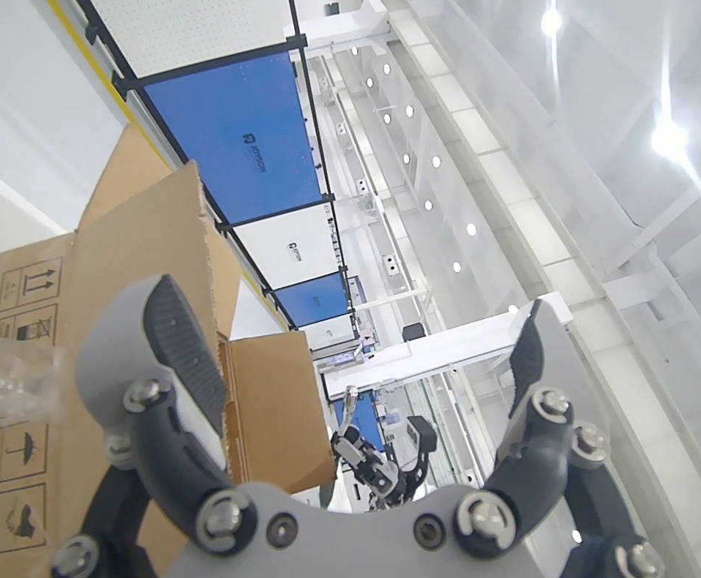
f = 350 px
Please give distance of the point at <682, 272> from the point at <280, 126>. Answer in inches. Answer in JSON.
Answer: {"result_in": 175.4}
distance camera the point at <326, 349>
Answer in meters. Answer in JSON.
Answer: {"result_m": 6.014}
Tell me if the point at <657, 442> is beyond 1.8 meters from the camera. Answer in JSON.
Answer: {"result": true}
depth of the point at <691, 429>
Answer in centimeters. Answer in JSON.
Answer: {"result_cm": 384.8}
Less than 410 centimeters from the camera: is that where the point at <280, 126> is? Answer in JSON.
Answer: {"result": true}
